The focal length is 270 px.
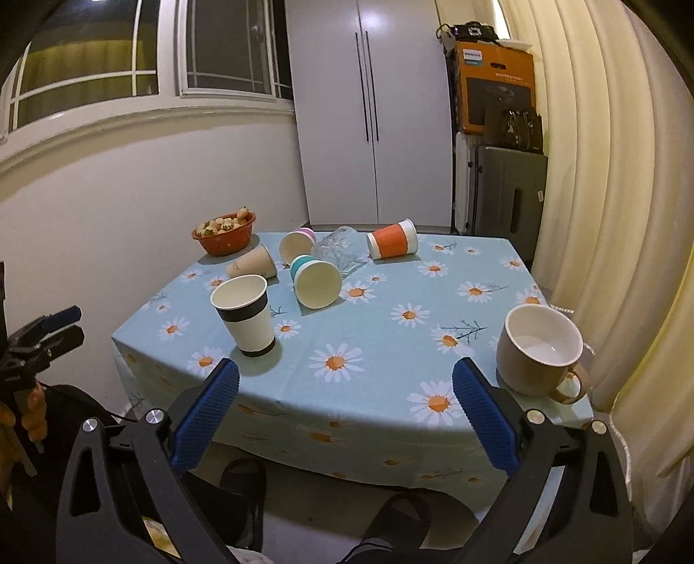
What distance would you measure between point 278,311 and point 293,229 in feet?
4.702

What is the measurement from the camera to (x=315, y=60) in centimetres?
124.5

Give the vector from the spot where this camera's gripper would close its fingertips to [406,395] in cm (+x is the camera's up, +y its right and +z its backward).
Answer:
(-7.8, 6.6, -13.5)

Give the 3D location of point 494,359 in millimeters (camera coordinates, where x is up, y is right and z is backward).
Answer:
(-88, 187, -285)

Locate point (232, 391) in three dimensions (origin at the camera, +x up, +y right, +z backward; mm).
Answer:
(-44, -48, -102)

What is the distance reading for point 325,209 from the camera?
6.024 feet

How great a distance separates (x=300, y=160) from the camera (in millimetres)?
1721

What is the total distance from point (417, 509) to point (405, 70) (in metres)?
1.961

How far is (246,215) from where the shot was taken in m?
0.700

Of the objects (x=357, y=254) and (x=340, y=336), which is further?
(x=357, y=254)

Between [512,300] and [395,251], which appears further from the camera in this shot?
[395,251]

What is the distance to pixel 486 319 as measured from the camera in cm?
34.7

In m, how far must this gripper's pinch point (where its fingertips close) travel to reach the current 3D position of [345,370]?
0.185

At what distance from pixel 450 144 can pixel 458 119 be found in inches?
7.17

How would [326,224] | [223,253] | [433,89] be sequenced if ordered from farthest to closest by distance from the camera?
[326,224] > [433,89] > [223,253]

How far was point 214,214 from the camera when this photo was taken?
102.0 cm

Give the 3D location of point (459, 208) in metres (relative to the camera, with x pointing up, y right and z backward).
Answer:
(0.496, 0.722, -1.492)

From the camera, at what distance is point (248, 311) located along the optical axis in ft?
0.961

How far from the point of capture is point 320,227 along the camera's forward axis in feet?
6.283

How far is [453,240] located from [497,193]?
0.695m

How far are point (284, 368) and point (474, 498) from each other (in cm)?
36.6

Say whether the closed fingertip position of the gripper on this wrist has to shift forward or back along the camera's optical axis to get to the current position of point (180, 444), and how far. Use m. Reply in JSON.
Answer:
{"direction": "back", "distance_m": 0.071}

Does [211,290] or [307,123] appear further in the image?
[307,123]

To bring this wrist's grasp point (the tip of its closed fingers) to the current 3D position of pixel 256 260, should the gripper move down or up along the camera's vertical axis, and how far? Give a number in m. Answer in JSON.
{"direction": "up", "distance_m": 0.088}

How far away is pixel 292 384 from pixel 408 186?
5.224 feet

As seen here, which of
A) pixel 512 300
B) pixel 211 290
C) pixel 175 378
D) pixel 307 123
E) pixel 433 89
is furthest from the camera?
pixel 307 123

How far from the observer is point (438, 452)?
241 millimetres
